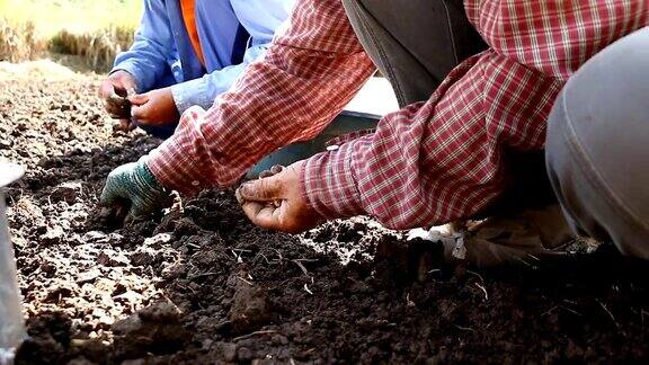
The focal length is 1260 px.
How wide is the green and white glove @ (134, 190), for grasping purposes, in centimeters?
10.0 centimeters
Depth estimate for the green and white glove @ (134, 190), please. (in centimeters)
186.4 centimeters
